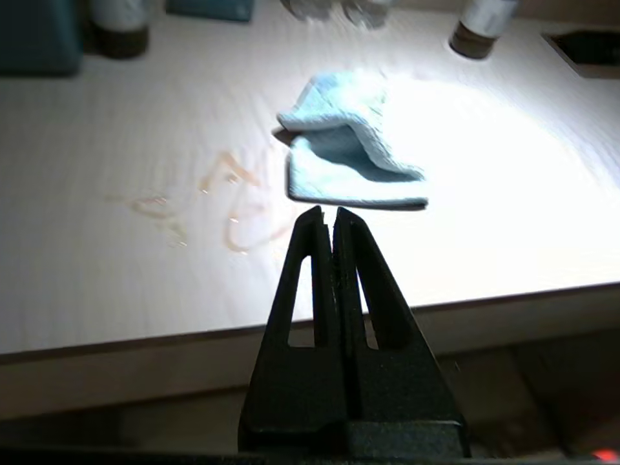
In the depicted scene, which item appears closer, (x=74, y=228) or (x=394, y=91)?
(x=74, y=228)

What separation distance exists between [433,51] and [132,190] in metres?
0.497

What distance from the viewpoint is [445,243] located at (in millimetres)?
428

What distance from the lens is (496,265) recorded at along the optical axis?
0.427 meters

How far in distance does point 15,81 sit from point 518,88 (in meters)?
0.656

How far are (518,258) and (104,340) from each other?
0.395 meters

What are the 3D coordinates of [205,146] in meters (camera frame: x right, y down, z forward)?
(-0.109, -0.089, 0.436)

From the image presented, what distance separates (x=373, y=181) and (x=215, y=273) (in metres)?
0.190

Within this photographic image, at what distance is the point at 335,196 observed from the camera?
42.6 centimetres

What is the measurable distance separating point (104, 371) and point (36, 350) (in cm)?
6.3

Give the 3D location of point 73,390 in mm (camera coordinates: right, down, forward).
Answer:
(-210, 140, 362)

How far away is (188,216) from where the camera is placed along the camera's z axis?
15.11 inches

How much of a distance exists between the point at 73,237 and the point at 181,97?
208 millimetres

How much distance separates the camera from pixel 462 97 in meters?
0.590

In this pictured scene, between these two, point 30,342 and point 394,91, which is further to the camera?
point 394,91

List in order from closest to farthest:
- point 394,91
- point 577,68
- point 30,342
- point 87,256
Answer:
point 30,342, point 87,256, point 394,91, point 577,68

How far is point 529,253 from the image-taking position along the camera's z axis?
0.447m

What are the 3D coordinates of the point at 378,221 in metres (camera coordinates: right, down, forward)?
(0.068, -0.011, 0.425)

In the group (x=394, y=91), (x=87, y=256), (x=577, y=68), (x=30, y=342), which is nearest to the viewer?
(x=30, y=342)

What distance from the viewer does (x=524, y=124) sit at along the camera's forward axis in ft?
1.906

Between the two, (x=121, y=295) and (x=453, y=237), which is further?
(x=453, y=237)

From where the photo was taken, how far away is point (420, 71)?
0.607 meters

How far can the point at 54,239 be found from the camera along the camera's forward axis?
344 mm
